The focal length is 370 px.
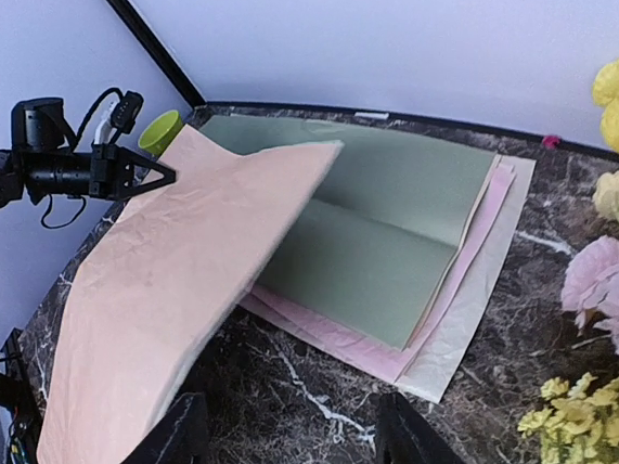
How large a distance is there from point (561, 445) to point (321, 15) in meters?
0.538

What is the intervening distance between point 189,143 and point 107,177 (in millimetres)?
129

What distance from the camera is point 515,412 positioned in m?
0.251

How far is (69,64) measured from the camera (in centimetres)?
62.1

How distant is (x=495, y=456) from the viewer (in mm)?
237

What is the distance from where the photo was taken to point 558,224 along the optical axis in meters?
0.322

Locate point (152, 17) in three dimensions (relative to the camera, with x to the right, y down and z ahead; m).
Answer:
(-0.336, -0.464, 0.662)

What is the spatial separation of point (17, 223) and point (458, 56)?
85.7 cm

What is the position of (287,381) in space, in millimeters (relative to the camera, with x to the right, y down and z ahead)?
(-21, 151, 355)

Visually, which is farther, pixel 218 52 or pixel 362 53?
pixel 218 52

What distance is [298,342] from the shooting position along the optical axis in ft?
1.240

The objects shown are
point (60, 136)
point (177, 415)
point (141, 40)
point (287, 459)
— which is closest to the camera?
point (177, 415)

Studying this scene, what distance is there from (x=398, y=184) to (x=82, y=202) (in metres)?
0.691

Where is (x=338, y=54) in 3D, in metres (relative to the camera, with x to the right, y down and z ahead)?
(0.045, -0.261, 0.506)

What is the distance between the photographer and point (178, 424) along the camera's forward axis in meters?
0.074

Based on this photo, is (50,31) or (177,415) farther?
(50,31)

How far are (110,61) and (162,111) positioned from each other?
182 millimetres

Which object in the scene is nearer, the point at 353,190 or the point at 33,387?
the point at 353,190

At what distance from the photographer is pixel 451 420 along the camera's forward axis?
0.271 metres

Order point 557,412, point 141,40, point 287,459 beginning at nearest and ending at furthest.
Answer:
point 557,412 → point 287,459 → point 141,40

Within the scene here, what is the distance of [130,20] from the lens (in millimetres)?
671

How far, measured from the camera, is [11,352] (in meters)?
0.606

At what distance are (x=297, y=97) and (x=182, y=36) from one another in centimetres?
29.1
